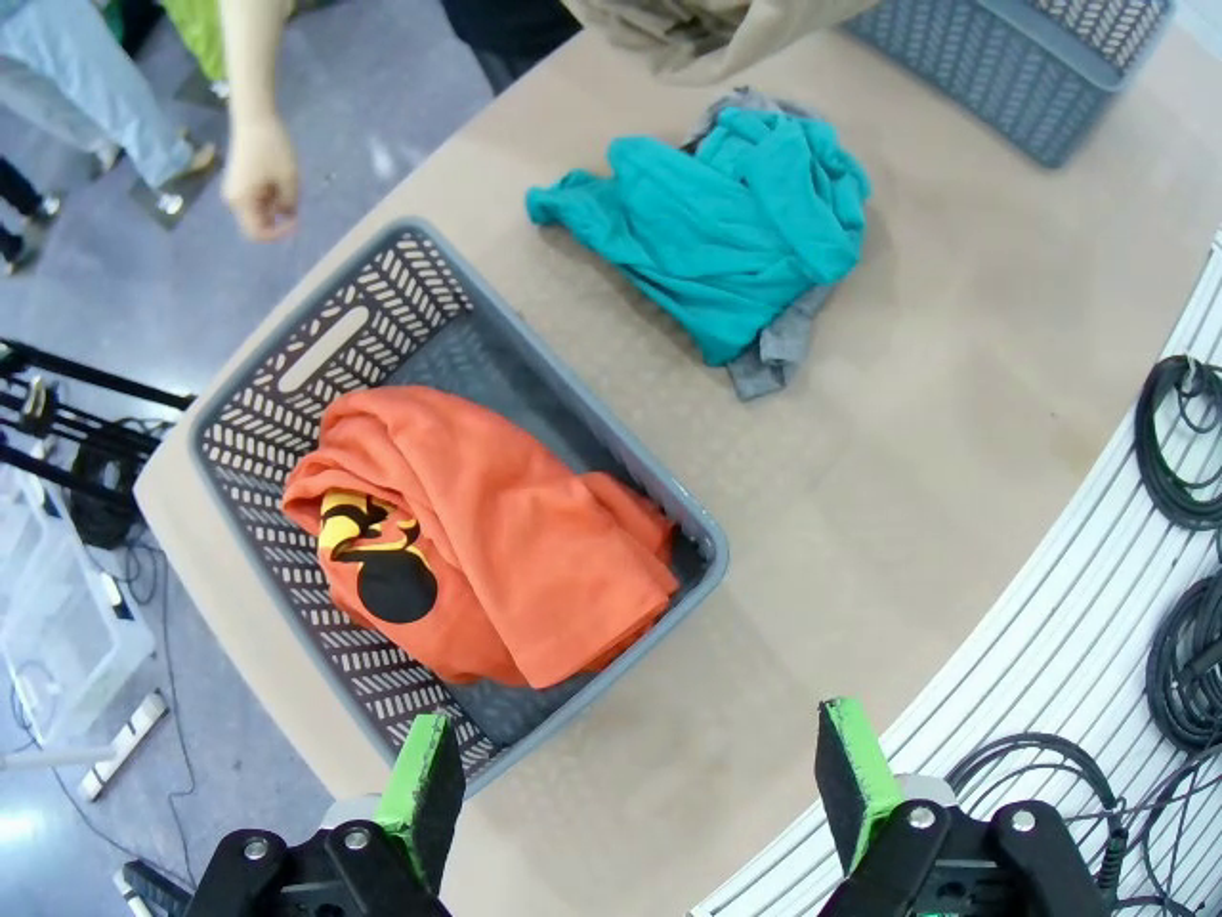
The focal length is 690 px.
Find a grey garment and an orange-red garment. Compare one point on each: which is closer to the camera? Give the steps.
Grey garment: at (781, 358), depth ≈ 46.1 cm
Orange-red garment: at (518, 556), depth ≈ 39.9 cm
Depths: 39.9 < 46.1
Closer to the camera: orange-red garment
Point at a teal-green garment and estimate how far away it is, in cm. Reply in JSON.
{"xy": [736, 220], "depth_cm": 44.9}
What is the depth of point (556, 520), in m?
0.41
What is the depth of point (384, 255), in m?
0.42
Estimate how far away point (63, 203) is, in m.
1.82
